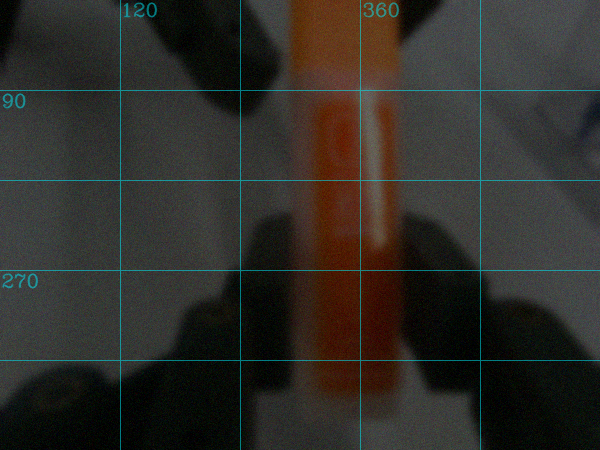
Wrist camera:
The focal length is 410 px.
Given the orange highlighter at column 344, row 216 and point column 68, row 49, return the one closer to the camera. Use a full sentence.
The nearer to the camera, of the orange highlighter at column 344, row 216 and point column 68, row 49, is the orange highlighter at column 344, row 216.
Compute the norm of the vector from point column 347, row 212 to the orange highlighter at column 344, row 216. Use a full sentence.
The distance separating point column 347, row 212 and the orange highlighter at column 344, row 216 is roughly 1 millimetre.
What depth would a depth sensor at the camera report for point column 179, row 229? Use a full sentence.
The range from the camera to point column 179, row 229 is 187 millimetres.
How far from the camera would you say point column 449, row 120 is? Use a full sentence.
Point column 449, row 120 lies at roughly 226 millimetres from the camera.
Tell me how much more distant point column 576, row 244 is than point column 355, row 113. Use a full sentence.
The additional distance from the camera to point column 576, row 244, beyond point column 355, row 113, is 99 millimetres.
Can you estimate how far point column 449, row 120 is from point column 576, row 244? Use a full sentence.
The distance of point column 576, row 244 from point column 449, row 120 is about 92 millimetres.
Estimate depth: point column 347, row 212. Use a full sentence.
The camera sees point column 347, row 212 at a depth of 80 millimetres.
